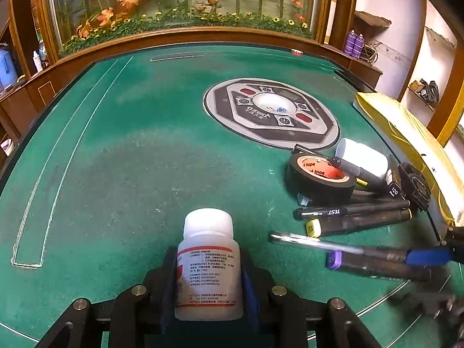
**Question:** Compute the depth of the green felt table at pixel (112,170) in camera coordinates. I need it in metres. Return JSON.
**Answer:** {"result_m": 0.17}

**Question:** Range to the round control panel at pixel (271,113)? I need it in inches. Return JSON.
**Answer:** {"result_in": 9}

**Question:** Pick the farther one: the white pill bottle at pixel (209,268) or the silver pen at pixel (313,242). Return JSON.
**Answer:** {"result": "silver pen"}

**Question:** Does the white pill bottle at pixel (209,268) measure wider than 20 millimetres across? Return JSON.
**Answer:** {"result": true}

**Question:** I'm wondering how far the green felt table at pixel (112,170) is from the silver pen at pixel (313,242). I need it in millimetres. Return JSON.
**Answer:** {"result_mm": 182}

